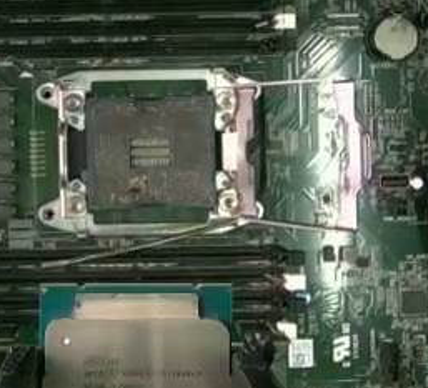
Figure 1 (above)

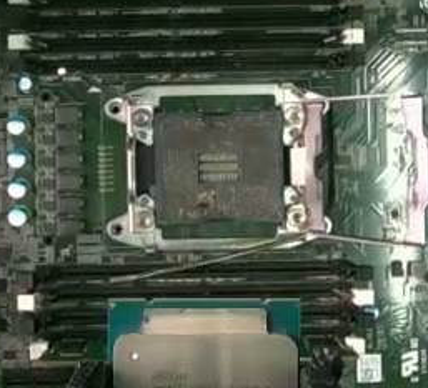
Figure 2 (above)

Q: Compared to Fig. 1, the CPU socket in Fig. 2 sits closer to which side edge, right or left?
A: right
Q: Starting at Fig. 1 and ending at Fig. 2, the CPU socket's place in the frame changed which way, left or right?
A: right
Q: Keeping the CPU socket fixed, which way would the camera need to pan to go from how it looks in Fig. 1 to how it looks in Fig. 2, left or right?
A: left
